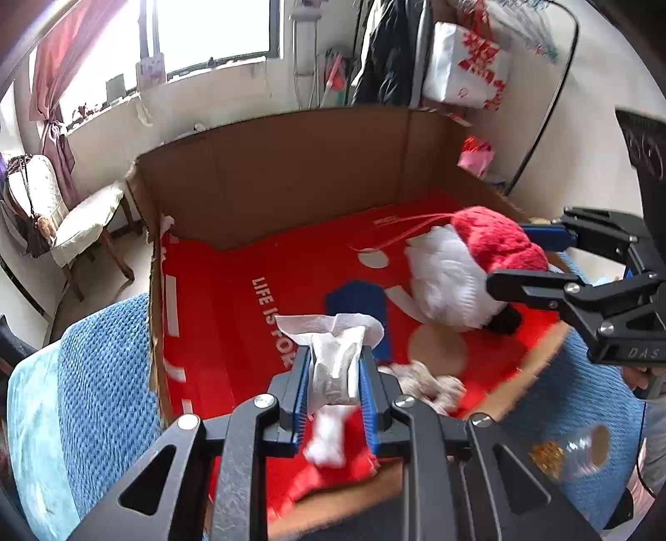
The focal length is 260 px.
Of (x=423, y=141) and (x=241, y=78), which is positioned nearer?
(x=423, y=141)

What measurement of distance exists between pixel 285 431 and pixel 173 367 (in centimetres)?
11.7

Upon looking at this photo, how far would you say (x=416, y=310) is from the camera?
0.227 metres

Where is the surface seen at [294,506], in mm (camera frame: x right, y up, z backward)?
(-25, -140, -119)

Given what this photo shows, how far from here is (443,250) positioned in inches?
7.58

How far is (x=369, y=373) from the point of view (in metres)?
0.097

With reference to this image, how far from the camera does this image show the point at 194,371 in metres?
0.155

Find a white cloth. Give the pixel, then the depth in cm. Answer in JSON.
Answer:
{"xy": [337, 362], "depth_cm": 11.0}

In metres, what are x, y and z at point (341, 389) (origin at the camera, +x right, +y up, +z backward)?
(0.004, -0.044, -0.107)

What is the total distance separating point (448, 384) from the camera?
16.1cm

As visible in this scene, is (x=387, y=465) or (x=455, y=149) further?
(x=455, y=149)

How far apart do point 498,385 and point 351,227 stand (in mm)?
232

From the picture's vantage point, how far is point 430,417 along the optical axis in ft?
0.227

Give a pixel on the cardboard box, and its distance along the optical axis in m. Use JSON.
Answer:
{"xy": [291, 175], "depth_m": 0.235}

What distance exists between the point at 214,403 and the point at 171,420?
0.044 m

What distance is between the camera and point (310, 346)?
0.116m

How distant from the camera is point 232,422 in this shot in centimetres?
6.6

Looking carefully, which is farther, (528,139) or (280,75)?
(280,75)

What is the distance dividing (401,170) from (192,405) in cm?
32.6
